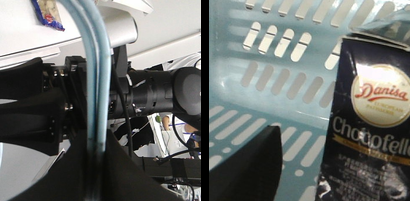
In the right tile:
**Question:** how far is the hand from the cookie box at pixel (382, 148) at the finger tips
(in cm) Digits only.
**Answer:** 2.3

